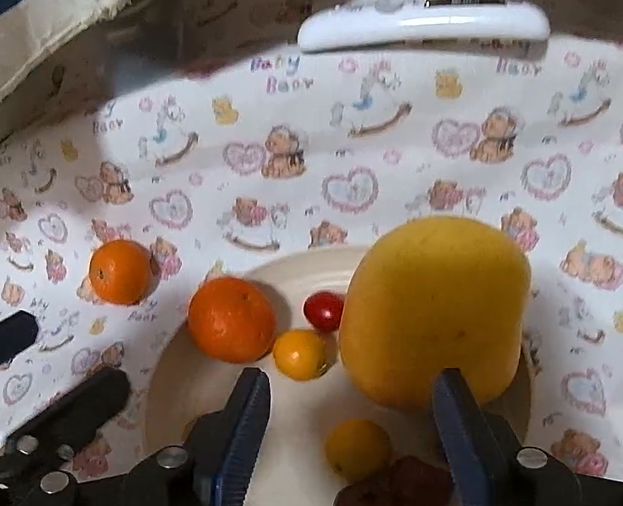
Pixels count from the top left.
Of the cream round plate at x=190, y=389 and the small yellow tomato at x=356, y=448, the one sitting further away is the cream round plate.
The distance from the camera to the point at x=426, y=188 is 25.6 centimetres.
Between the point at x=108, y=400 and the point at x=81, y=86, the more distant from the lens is the point at x=81, y=86.
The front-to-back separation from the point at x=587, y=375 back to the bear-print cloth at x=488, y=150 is 5.4 centimetres.
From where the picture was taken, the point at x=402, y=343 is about 14.3 centimetres away.
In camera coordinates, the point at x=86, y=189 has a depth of 29.0 centimetres.
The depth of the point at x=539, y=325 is 21.5 centimetres.
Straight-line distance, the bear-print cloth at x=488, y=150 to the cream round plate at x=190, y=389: 22.5 centimetres.
